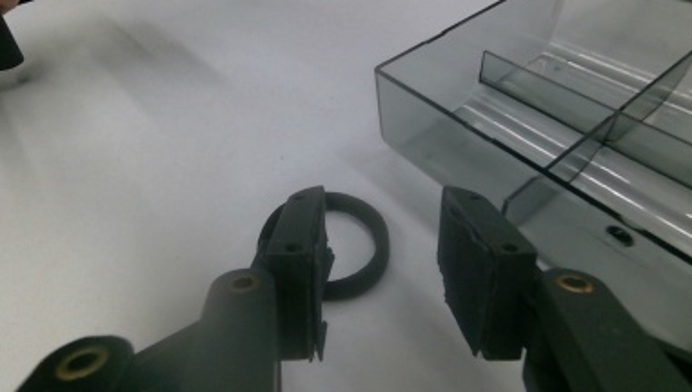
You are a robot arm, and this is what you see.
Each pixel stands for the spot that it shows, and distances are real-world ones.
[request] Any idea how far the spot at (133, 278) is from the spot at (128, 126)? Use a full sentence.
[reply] The straight-line distance between the spot at (133, 278) and the spot at (128, 126) is 9.9cm.
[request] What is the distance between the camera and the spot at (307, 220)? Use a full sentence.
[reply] The range from the camera to the spot at (307, 220) is 8.3cm.
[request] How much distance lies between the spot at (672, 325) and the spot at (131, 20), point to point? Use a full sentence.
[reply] From the spot at (672, 325) to the spot at (131, 20) it is 35.0cm.
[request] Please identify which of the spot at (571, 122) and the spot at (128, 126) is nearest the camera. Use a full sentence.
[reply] Between the spot at (571, 122) and the spot at (128, 126), the lens is nearest to the spot at (571, 122).
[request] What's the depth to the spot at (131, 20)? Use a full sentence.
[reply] The camera's distance to the spot at (131, 20) comes out to 29.2cm.
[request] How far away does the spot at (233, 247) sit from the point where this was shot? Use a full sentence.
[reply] The camera's distance to the spot at (233, 247) comes out to 15.1cm.
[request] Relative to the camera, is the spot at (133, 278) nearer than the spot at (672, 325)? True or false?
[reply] false
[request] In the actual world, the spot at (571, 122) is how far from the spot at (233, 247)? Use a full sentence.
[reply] Taking depth into account, the spot at (571, 122) and the spot at (233, 247) are 14.6cm apart.
